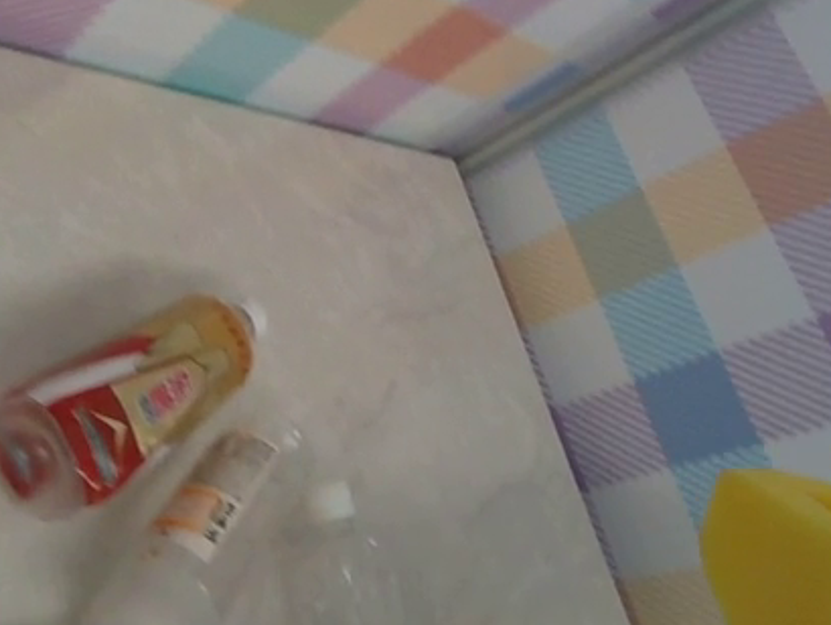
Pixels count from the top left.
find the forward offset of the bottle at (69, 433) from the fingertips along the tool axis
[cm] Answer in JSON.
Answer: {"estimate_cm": 20.7}
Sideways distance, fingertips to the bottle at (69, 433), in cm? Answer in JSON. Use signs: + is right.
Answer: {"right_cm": -10.2}
